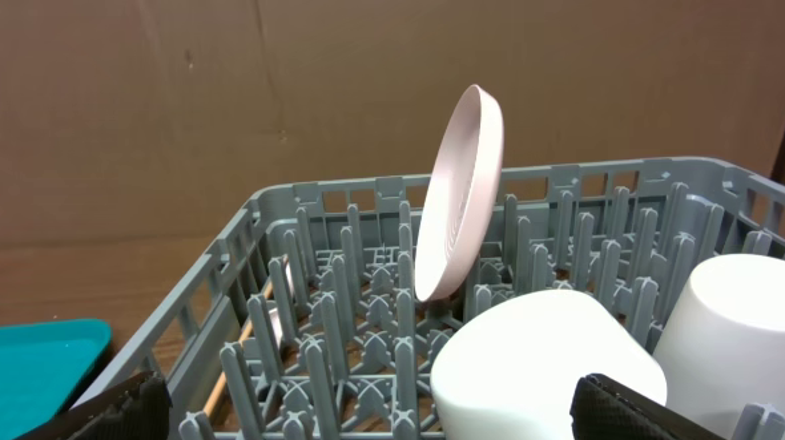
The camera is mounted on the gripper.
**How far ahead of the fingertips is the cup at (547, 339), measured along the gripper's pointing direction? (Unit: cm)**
9.7 centimeters from the fingertips.

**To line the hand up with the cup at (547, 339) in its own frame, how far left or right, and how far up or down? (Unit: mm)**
Aligning the claw with the cup at (547, 339) in the gripper's own frame takes 85 millimeters to the right and 60 millimeters down.

